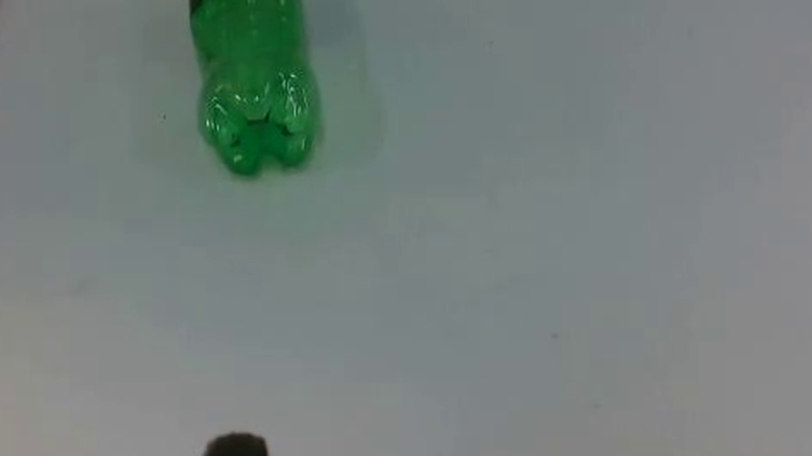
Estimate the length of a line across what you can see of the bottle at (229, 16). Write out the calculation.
Actual size: about 6.1 cm
Opposite edges: (190, 21), (300, 9)
Size in the image = sqrt((300 - 190)^2 + (21 - 9)^2) = 111 px
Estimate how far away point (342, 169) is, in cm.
53.5
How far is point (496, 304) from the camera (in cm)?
47.1
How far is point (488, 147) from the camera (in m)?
0.537
